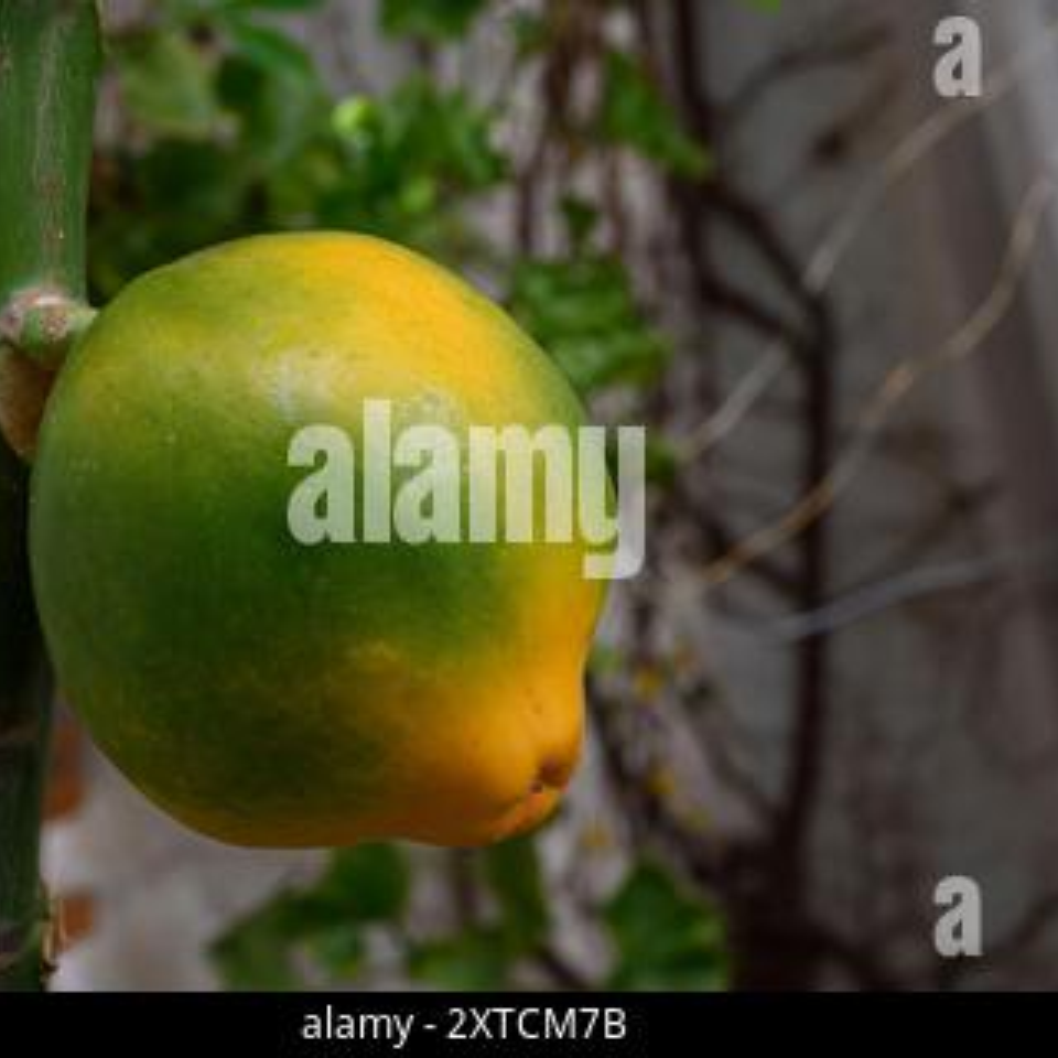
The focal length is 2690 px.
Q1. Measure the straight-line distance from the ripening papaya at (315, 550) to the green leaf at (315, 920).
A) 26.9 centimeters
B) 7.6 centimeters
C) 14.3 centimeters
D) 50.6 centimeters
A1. D

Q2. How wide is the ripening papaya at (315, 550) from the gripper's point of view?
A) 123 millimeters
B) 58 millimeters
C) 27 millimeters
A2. A

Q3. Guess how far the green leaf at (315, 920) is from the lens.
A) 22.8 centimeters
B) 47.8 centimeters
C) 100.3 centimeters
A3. C

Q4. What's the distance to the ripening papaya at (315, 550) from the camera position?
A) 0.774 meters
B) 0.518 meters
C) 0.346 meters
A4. B

